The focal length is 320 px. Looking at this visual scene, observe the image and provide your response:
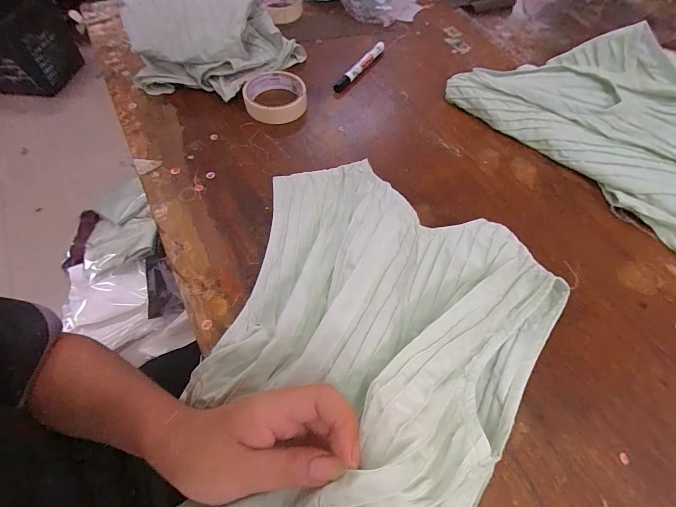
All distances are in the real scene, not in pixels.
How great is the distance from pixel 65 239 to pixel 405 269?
1.730 metres

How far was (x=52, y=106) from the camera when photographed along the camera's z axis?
4.676 feet

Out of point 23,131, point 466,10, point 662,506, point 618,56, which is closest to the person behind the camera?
point 662,506

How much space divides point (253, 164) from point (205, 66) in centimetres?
17.2

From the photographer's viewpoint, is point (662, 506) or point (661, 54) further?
point (661, 54)

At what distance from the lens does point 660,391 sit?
29.4 cm

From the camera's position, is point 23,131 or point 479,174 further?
point 23,131

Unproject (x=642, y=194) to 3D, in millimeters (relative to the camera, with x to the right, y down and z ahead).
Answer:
(361, -69, 382)

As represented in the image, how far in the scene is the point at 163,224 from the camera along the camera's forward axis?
1.226 ft

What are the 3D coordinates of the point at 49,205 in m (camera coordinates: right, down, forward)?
(-1.305, -0.216, 1.462)

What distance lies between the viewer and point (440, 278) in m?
0.333

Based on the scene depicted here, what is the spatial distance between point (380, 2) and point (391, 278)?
564 mm

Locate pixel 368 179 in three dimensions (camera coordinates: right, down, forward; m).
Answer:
(0.034, -0.084, 0.366)

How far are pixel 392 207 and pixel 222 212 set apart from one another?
0.666 feet

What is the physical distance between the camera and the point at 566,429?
27.8 cm

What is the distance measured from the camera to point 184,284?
0.339 meters

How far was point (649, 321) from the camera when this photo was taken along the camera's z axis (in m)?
0.326

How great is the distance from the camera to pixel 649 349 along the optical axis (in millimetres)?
313

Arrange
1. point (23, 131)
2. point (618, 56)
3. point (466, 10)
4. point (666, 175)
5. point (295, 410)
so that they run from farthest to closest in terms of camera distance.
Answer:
point (23, 131) → point (466, 10) → point (618, 56) → point (666, 175) → point (295, 410)

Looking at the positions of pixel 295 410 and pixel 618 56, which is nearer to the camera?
pixel 295 410

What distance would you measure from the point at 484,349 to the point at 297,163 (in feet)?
1.003

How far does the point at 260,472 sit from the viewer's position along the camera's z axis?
0.598 ft

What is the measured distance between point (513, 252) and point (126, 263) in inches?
45.75
